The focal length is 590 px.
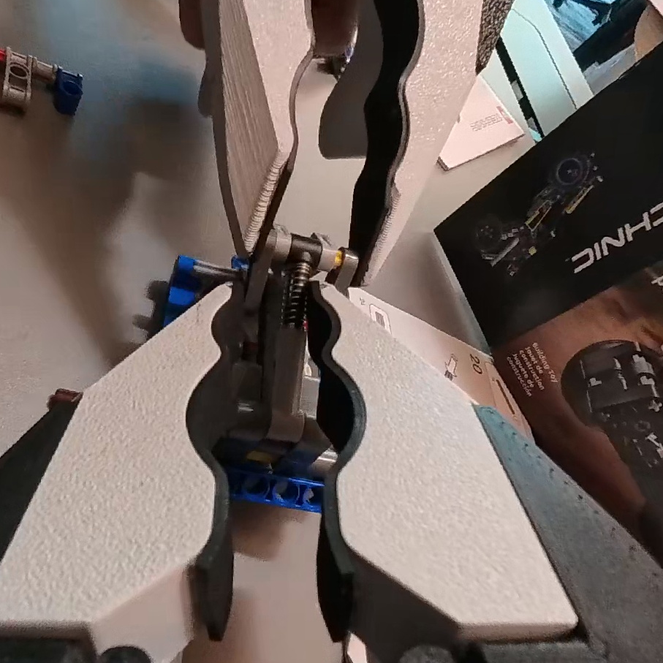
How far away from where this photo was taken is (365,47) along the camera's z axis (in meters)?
0.181

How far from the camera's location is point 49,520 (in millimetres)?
71

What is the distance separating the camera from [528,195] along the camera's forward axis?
263 millimetres

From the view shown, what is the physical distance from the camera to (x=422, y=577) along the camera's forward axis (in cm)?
6.9

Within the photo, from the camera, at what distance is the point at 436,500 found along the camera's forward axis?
0.260 feet

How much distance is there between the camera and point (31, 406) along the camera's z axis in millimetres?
140

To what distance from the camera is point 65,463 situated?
7.9 centimetres

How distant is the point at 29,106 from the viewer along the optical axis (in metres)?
0.183

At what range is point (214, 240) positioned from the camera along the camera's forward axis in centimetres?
20.7
